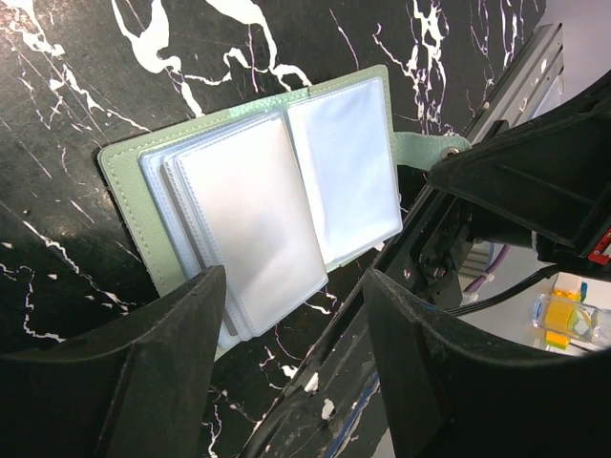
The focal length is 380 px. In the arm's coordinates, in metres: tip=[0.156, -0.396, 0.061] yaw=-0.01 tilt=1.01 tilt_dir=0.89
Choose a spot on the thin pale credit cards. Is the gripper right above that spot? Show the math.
Thin pale credit cards: at (251, 224)
Spot straight below the gripper: (248, 264)
Error right in the image ≈ 0.002 m
Error up in the image ≈ 0.018 m
Image right, in the arm's axes = (cos(yaw), sin(yaw)) = (cos(-0.01), sin(-0.01)) = (1.000, -0.010)
Image up, in the arm's axes = (-sin(yaw), cos(yaw)) = (0.010, 1.000)
Move = error right * image right + error up * image up = 0.002 * (1.000, -0.010) + 0.018 * (0.010, 1.000) = (0.002, 0.018) m
Goal = tip + move = (0.156, -0.396) + (0.002, 0.018) = (0.158, -0.378) m
Distance to move = sqrt(0.002^2 + 0.018^2) = 0.018 m
Lined up (within 0.02 m)? 0.018 < 0.02, so yes
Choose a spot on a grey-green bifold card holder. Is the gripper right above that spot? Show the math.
Grey-green bifold card holder: at (278, 181)
Spot straight below the gripper: (248, 264)
Error right in the image ≈ 0.018 m
Error up in the image ≈ 0.037 m
Image right, in the arm's axes = (cos(yaw), sin(yaw)) = (cos(-0.01), sin(-0.01)) = (1.000, -0.010)
Image up, in the arm's axes = (-sin(yaw), cos(yaw)) = (0.010, 1.000)
Move = error right * image right + error up * image up = 0.018 * (1.000, -0.010) + 0.037 * (0.010, 1.000) = (0.018, 0.037) m
Goal = tip + move = (0.156, -0.396) + (0.018, 0.037) = (0.174, -0.359) m
Distance to move = sqrt(0.018^2 + 0.037^2) = 0.041 m
Lined up (within 0.02 m)? 0.041 >= 0.02, so no
